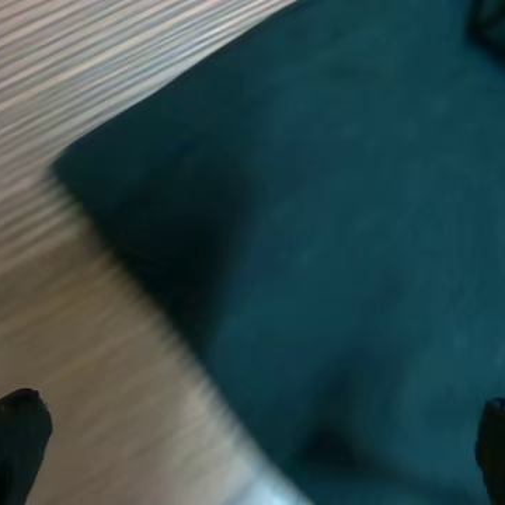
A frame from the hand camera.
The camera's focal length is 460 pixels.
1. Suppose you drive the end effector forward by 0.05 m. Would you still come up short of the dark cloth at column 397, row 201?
Yep
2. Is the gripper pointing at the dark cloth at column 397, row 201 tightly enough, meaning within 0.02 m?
Nope
